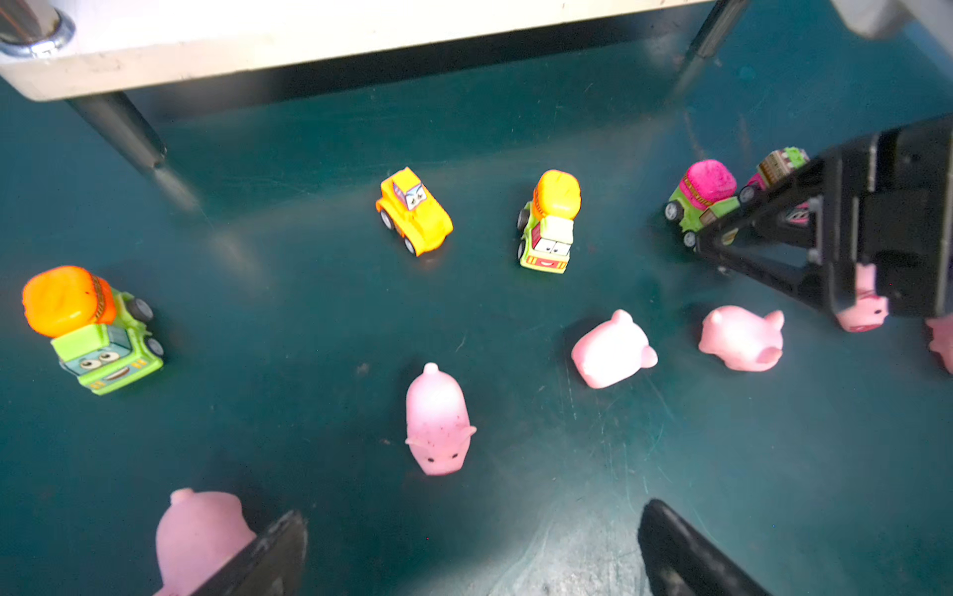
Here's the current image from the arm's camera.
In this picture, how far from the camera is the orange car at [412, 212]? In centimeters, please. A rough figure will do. Depth: 19 cm.
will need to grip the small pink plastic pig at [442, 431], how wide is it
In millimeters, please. About 30 mm across.
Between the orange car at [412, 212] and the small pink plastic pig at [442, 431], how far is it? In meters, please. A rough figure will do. approx 0.11 m
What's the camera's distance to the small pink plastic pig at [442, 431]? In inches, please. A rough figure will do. Somewhere near 6 in.
